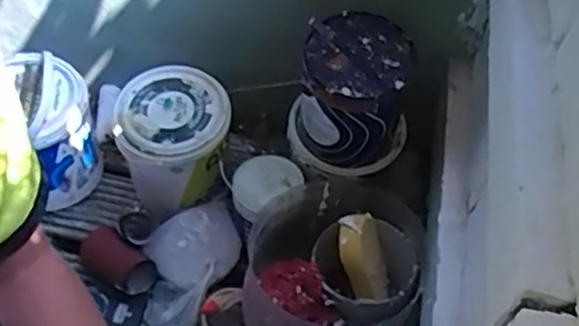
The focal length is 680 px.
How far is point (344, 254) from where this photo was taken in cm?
91.9

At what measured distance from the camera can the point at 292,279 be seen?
92.3 cm

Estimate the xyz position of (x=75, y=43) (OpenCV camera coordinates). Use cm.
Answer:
(-36.2, -20.2, 115.4)

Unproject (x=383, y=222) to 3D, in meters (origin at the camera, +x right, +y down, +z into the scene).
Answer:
(0.132, 0.083, 0.951)

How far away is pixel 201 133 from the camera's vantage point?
1014 mm

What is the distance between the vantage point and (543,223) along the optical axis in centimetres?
53.2

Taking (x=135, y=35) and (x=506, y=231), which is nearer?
(x=506, y=231)

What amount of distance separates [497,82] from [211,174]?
516 mm

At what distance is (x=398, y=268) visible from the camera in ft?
3.170

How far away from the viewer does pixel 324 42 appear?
2.857 ft

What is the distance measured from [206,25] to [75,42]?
258 millimetres

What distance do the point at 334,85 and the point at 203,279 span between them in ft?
1.187

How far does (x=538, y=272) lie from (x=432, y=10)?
57.1cm

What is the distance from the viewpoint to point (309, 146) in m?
0.999

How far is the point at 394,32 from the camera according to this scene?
893mm

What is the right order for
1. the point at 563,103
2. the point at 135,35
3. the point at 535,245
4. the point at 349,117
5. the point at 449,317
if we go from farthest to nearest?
the point at 135,35 > the point at 349,117 > the point at 449,317 > the point at 563,103 > the point at 535,245

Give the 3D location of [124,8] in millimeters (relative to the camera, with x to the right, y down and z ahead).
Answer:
(-264, -247, 1089)

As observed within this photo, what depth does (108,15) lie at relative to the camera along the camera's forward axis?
110.4 cm

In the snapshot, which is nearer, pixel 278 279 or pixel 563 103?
pixel 563 103

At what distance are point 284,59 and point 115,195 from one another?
38.7 centimetres

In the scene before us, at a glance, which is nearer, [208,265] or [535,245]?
[535,245]

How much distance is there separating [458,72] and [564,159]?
1.610ft

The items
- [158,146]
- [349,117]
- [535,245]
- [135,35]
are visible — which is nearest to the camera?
[535,245]
